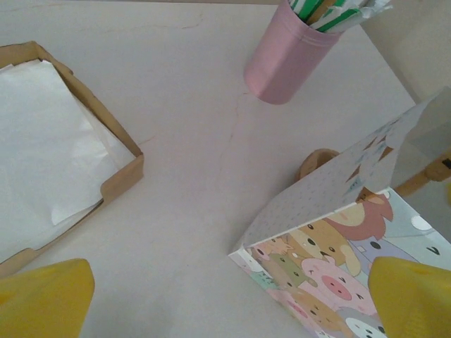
Question: Are my fingertips within 300 millimeters of the pink cup? Write 1 for yes and 0 for no.
Answer: 0

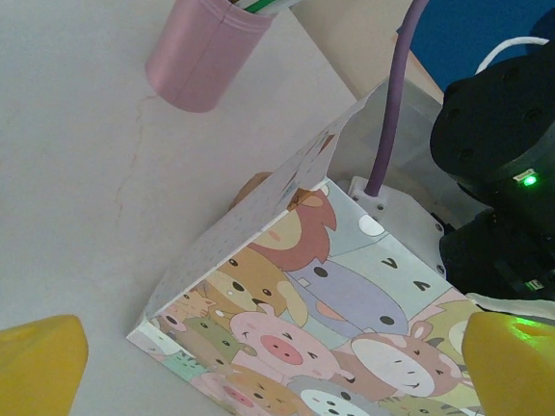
Question: Are my fingertips within 300 millimeters of the pink cup? Write 1 for yes and 0 for no.
Answer: 0

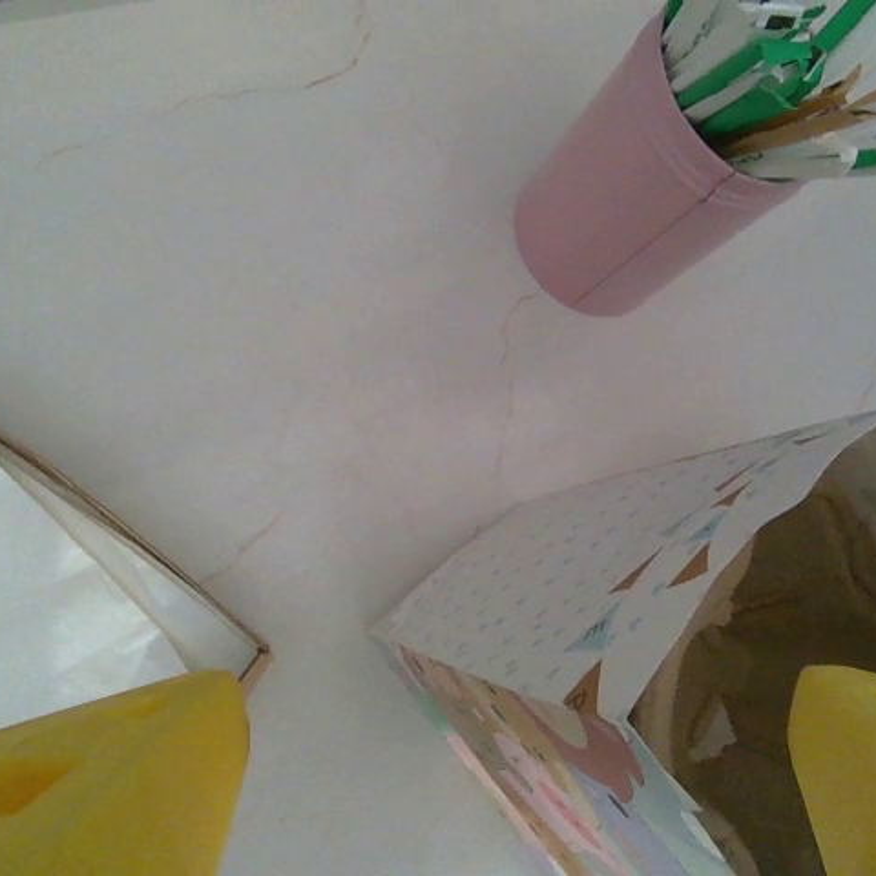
Question: Are my fingertips within 140 millimeters of the pink cup? Write 1 for yes and 0 for no.
Answer: 0

